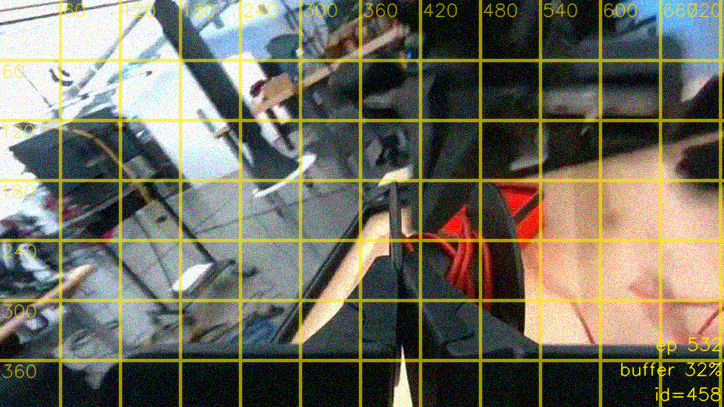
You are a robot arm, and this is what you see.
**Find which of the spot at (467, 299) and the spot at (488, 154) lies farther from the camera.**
The spot at (488, 154).

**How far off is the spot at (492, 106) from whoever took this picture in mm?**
169 mm.

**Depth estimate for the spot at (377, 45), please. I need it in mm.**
2132 mm.

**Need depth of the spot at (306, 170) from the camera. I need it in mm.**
1932 mm.

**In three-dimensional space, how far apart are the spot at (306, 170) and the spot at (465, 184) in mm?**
1790 mm.

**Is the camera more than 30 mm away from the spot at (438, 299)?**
Yes.

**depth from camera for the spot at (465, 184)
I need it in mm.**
188 mm.

